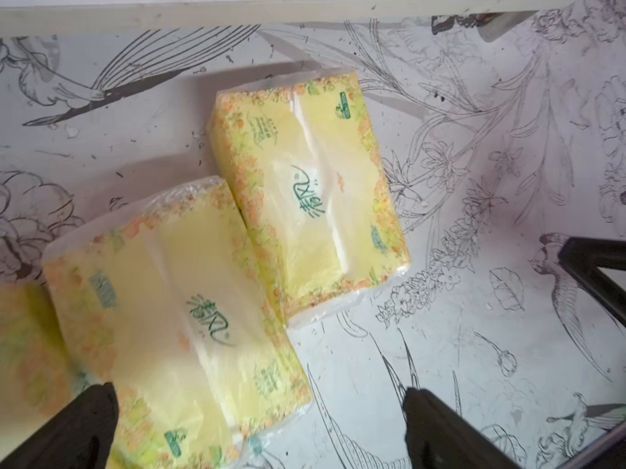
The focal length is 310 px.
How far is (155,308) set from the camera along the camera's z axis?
0.457 ft

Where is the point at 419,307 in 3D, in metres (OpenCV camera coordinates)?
(0.080, 0.054, 0.260)

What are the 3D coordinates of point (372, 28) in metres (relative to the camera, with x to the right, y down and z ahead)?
(0.046, -0.157, 0.258)

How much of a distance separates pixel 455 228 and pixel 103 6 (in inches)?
10.90

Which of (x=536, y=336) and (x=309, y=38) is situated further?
(x=536, y=336)

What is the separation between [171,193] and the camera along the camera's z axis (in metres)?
0.14

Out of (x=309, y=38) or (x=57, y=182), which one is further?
(x=309, y=38)

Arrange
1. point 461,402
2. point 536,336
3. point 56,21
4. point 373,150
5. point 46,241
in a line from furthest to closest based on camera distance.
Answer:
point 536,336
point 461,402
point 373,150
point 46,241
point 56,21

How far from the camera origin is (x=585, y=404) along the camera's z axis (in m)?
0.34

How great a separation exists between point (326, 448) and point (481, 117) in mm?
289

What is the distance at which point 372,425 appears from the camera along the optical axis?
23.3 centimetres

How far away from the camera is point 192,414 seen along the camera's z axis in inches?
5.68

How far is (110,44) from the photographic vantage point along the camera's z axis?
167mm

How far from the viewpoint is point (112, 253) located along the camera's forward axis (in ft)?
0.43

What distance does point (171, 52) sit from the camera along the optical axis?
0.18 m

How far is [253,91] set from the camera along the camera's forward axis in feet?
0.54

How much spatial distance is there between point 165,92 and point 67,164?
7.1 cm

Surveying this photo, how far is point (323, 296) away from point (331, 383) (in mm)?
79

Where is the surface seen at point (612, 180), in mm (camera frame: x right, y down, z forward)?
(312, -54, 387)

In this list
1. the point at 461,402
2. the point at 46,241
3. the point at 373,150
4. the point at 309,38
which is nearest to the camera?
the point at 46,241

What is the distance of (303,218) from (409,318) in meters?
0.13

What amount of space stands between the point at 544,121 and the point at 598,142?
84 mm
